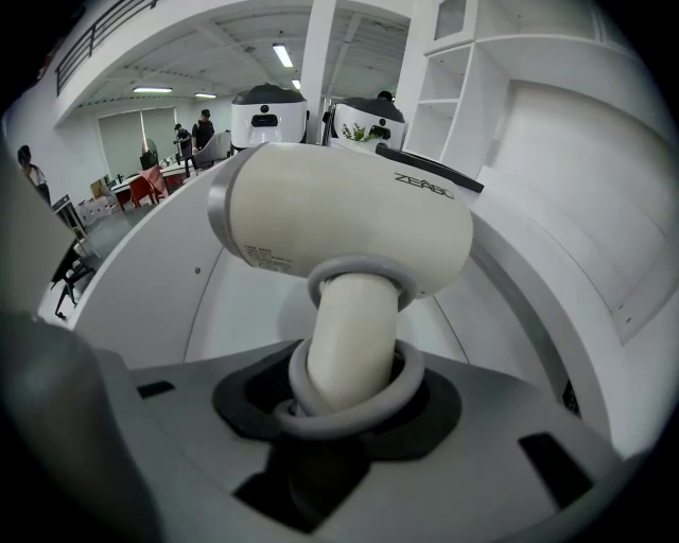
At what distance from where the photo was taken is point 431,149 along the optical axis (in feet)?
2.061

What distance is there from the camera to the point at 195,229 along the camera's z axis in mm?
132

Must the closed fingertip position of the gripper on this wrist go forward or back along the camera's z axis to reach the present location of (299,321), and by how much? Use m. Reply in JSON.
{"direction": "forward", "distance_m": 0.036}

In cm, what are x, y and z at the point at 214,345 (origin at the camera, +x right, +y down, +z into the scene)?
(-10.8, 6.9, 11.0)

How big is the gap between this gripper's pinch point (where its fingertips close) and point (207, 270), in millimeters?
157

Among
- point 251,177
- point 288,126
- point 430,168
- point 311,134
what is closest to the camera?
point 251,177

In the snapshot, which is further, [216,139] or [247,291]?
[216,139]

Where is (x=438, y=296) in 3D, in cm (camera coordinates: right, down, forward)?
(13.3, 4.0, 19.0)

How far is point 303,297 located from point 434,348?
15.2 cm

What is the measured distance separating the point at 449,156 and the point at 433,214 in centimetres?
62.7

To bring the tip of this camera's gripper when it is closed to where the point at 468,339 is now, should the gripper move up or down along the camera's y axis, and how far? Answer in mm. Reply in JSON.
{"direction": "down", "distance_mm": 30}

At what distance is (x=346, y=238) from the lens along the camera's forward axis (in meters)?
0.070

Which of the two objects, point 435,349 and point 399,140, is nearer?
point 435,349

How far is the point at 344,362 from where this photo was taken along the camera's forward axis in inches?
2.38

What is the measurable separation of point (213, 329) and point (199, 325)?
1.7 centimetres

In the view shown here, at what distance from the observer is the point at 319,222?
0.068 meters

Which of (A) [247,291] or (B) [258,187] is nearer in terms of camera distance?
(B) [258,187]

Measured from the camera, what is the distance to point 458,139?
38.8 centimetres

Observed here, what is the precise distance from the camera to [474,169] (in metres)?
0.471

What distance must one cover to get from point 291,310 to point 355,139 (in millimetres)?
966

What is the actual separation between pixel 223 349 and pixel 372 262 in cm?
14.1

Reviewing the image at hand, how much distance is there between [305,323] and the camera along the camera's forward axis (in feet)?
0.468

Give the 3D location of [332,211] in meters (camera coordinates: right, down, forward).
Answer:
(-0.003, -0.024, 0.067)

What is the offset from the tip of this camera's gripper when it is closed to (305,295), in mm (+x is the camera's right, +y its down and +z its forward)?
(-29, -22, 59)

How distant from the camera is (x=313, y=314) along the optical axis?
0.152 metres

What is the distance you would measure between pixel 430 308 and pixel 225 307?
0.236m

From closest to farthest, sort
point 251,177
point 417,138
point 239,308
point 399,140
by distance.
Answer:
point 251,177, point 239,308, point 417,138, point 399,140
